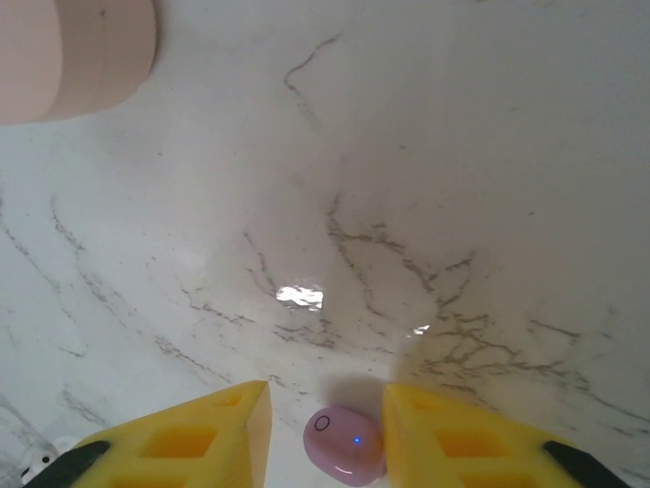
**Question:** Need to know if pixel (197, 407) is further from the camera than pixel (224, 219). Answer in JSON.
**Answer:** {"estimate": false}

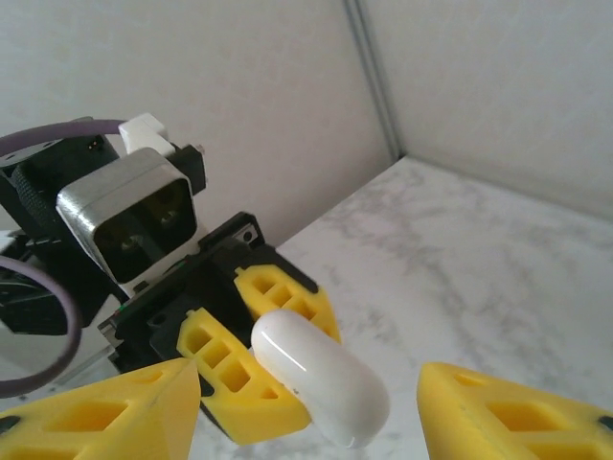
**Question:** Need to know if pixel (158, 288) is further from the camera than pixel (79, 260). Answer in JSON.
**Answer:** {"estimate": false}

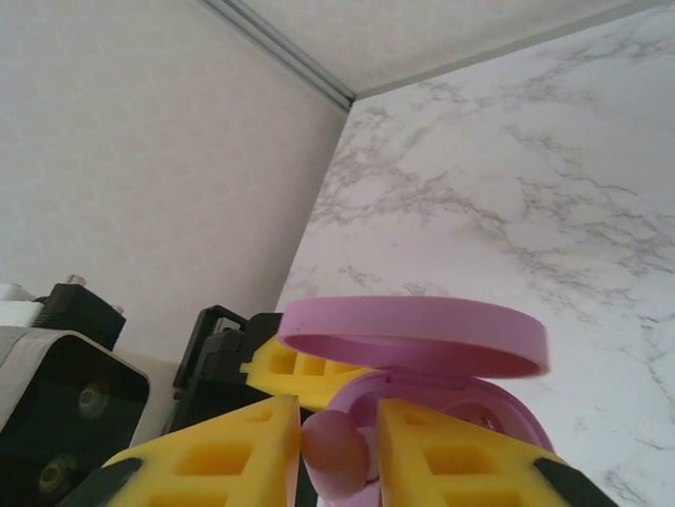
**Question:** Need to know if pixel (539, 283) is further from the camera than pixel (98, 203). Answer in JSON.
**Answer:** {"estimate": false}

